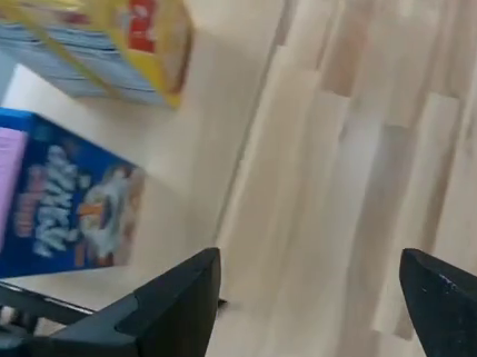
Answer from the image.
jaw alignment to the blue cereal box at (33,194) (cm; use signs: + is right and up):
(-12, +1)
forward gripper travel left to the yellow box at (126,37) (cm):
12
finger alignment to the yellow box at (126,37) (cm; positive means right and up):
(-10, +7)
